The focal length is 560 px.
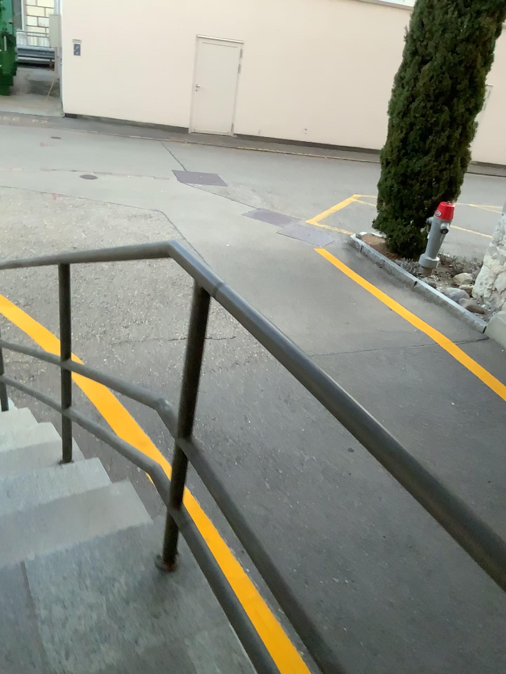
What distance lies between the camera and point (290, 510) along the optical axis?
309 centimetres

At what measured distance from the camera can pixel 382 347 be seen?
4836 mm

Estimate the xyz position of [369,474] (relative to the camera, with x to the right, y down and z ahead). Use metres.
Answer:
(0.72, 0.88, 3.44)

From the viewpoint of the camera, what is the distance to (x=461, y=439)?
3.84 meters

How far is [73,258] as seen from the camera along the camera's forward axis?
1.76m

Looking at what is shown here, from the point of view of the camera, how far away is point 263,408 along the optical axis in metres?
3.86

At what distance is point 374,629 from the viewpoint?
8.32ft

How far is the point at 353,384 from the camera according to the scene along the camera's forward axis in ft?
14.0

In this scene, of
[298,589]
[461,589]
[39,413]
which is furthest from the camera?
[39,413]

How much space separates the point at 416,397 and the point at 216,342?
5.31 feet

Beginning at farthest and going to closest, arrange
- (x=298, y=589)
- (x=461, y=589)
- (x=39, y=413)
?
(x=39, y=413)
(x=461, y=589)
(x=298, y=589)

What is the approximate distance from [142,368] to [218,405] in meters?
0.66

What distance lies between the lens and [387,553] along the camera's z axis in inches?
115

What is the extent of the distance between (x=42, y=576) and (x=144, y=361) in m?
2.67

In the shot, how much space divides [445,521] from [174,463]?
88 centimetres

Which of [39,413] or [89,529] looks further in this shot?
[39,413]

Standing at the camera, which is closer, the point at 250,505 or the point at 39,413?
the point at 250,505

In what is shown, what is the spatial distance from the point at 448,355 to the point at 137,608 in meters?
4.02

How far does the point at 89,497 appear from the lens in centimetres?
203

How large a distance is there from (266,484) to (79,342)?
2.01m

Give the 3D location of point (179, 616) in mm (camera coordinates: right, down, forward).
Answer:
(-193, 758, 1486)

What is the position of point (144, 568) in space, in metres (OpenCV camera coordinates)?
(-0.31, 0.68, 1.60)

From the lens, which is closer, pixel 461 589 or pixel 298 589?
pixel 298 589
